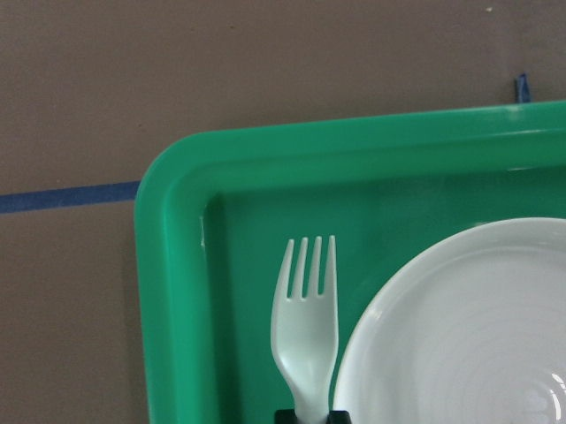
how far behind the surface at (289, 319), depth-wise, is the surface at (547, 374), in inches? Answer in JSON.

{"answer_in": 1.6}

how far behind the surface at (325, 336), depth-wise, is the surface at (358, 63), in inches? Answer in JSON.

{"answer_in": 2.6}

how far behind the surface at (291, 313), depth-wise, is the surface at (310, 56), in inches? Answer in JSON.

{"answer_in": 2.5}

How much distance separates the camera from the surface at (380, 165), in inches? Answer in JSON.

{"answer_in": 7.7}

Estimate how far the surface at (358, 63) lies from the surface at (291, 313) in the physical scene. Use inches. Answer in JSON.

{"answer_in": 5.4}

